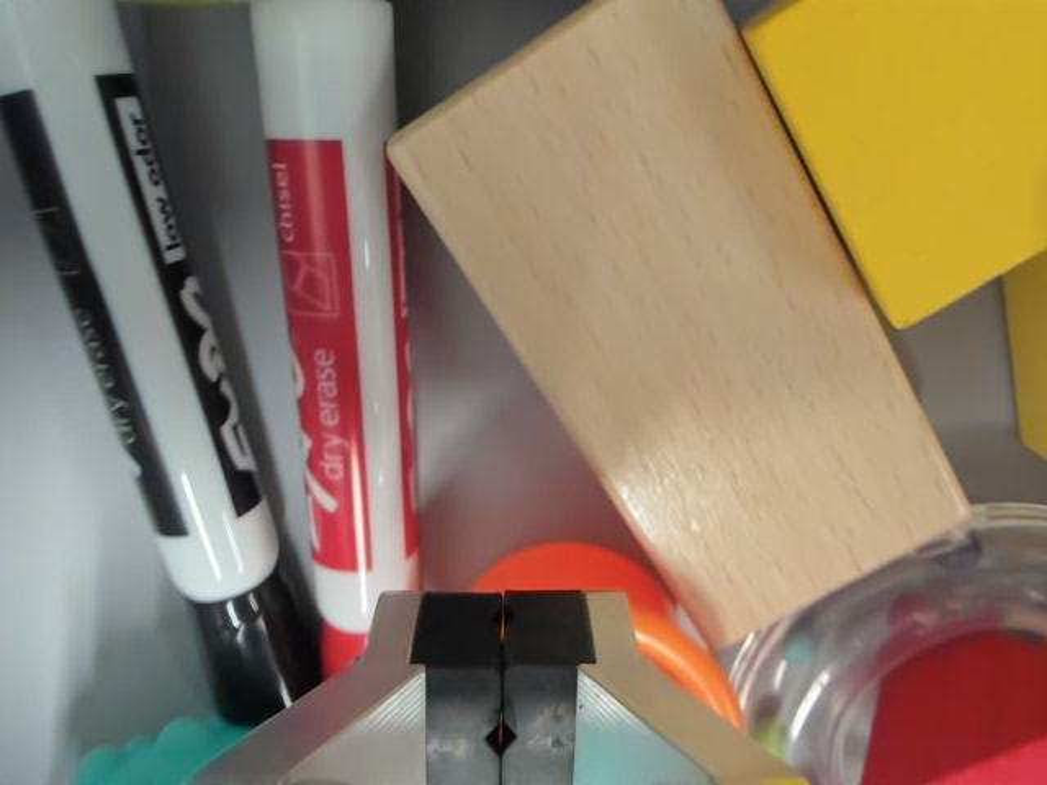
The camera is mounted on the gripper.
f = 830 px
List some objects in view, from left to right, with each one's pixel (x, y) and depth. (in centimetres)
- red dry erase marker: [326, 67], 10.6 cm
- red object: [550, 566], 13.9 cm
- natural wooden block: [624, 193], 10.6 cm
- clear plastic container: [807, 684], 14.1 cm
- yellow block: [920, 125], 9.6 cm
- red object: [966, 702], 12.7 cm

